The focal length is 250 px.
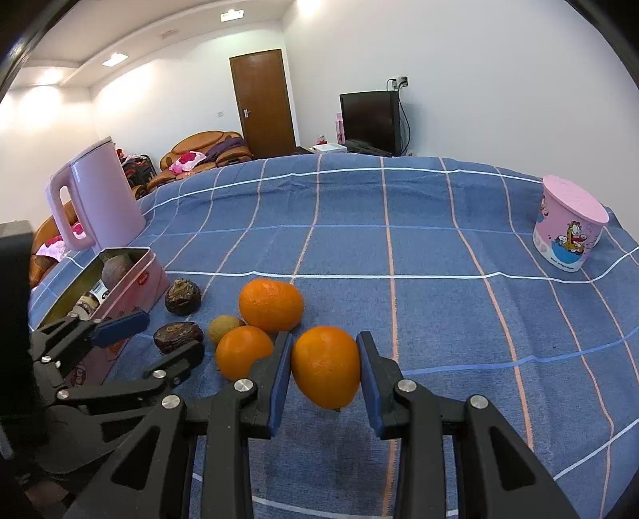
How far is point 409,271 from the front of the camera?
0.213 m

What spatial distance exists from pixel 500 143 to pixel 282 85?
3.904m

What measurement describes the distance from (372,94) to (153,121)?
368.9cm

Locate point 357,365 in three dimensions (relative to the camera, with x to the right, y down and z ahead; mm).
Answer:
(16, 40, 103)

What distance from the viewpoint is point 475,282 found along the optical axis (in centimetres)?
18.9

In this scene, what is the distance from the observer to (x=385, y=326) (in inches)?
6.77

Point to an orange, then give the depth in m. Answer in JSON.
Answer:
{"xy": [325, 366], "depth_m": 0.099}

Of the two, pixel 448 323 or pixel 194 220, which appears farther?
pixel 194 220

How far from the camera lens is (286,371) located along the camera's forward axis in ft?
0.311

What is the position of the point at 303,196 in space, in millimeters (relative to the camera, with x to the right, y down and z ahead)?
(-25, -106, 322)

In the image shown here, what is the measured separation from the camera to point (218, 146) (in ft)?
9.561

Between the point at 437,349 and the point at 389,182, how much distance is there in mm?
227

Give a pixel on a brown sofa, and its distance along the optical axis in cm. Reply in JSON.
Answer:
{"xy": [205, 146], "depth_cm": 299.5}

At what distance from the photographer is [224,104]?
3083 millimetres

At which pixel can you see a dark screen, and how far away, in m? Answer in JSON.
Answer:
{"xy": [369, 119], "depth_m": 1.455}

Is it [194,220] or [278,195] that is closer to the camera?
[278,195]

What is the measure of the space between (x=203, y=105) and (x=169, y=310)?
14.173ft

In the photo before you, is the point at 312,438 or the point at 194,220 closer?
the point at 312,438

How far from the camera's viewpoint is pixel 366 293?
0.656 ft

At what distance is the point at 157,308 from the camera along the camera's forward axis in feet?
0.704

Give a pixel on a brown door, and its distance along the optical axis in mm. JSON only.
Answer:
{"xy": [264, 103], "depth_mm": 3332}
